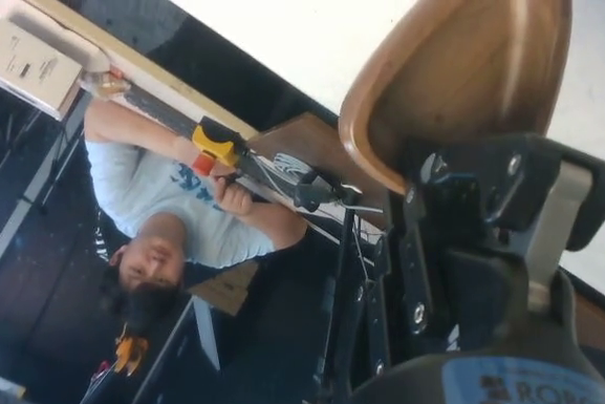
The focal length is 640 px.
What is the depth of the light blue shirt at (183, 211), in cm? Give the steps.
Physical size ≈ 51.9 cm
Edges: (91, 175), (273, 246)
Size in pixels = √((273 − 91)² + (246 − 175)²) = 195 px
Distance = focal length × physical size / size in pixels = 640 × 51.9 / 195 = 170.3 cm
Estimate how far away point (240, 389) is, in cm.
313.3
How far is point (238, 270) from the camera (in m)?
3.465
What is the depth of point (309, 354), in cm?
274.4
